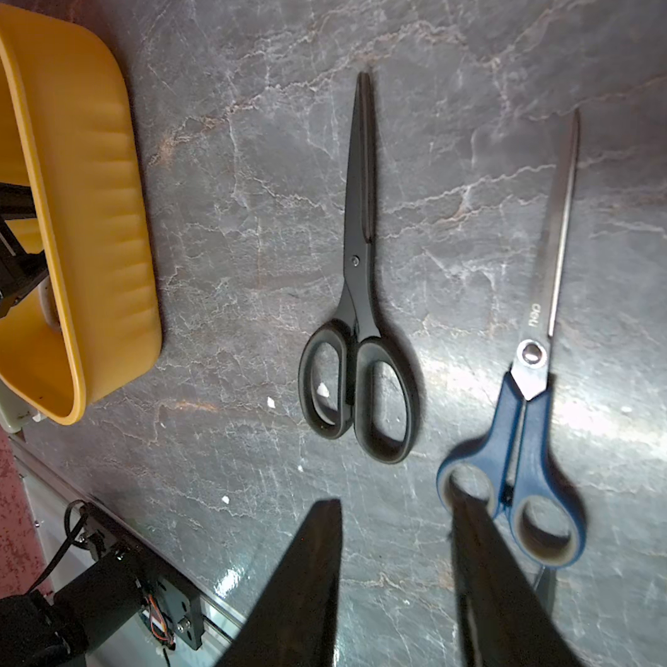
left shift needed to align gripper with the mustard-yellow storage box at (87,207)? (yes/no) yes
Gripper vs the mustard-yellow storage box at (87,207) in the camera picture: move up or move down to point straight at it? up
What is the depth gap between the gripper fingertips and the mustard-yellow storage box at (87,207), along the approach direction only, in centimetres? 17.6 cm
